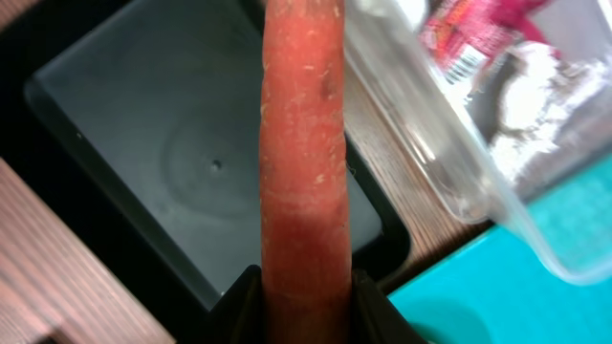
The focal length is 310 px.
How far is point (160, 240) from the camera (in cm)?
24.5
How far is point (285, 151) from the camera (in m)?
0.077
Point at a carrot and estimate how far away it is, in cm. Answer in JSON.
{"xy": [302, 144], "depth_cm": 7.6}
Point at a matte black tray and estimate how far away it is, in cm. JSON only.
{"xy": [149, 113], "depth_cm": 22.5}
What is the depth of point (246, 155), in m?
0.235
